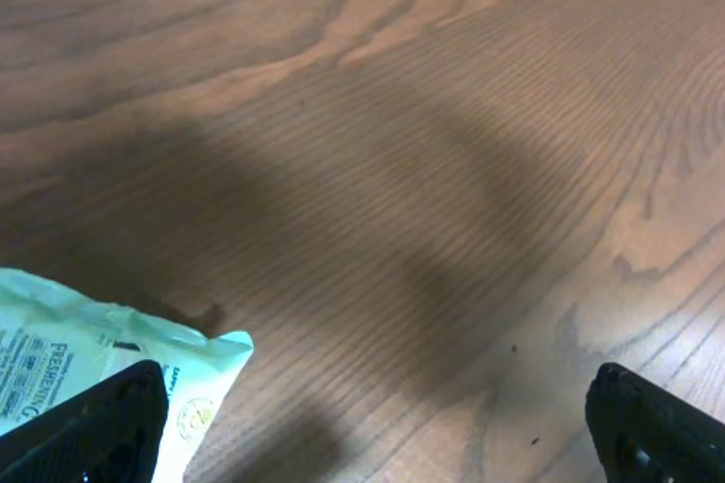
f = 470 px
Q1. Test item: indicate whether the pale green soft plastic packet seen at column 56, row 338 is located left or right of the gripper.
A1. left

